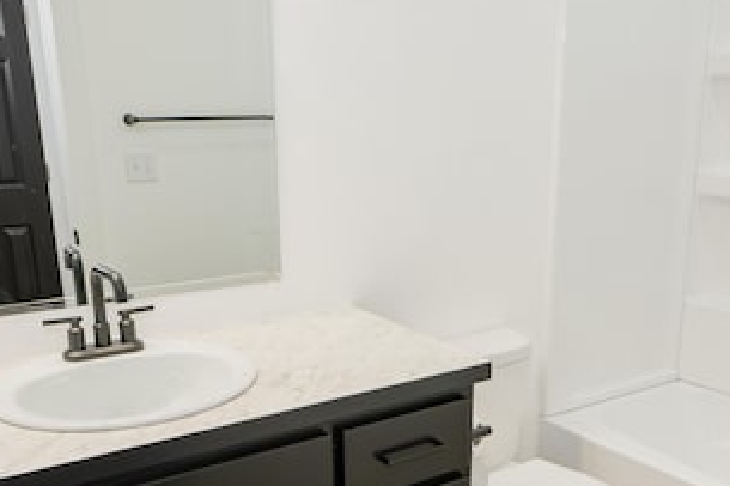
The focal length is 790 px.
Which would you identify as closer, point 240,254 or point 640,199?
point 240,254

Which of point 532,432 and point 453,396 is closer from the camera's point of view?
point 453,396

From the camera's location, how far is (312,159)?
79.4 inches

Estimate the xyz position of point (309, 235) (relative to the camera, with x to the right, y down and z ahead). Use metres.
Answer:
(-0.14, -0.01, 2.04)

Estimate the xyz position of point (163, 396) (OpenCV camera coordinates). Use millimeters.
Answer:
(-426, 330, 1689)

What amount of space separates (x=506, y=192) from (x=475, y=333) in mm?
427

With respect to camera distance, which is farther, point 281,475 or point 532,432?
point 532,432

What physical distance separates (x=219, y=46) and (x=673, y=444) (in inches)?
75.1

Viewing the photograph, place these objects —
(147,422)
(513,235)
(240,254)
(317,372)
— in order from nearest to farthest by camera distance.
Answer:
1. (147,422)
2. (317,372)
3. (240,254)
4. (513,235)

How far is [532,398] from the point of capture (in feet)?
8.19

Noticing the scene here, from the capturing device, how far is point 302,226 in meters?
2.02

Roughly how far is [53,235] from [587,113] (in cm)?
159

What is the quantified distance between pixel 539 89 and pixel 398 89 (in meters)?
0.50

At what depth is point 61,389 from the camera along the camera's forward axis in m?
1.61

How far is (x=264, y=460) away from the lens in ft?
4.57

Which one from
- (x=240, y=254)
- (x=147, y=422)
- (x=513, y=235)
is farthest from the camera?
(x=513, y=235)

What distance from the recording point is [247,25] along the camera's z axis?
189 cm

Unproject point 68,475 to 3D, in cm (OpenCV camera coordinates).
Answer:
(-45, 36, 121)

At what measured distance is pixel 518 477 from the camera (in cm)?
214

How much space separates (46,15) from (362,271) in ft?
3.05

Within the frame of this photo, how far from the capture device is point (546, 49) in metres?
2.36

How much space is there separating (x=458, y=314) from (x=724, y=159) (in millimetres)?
1203

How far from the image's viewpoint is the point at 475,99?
225 cm
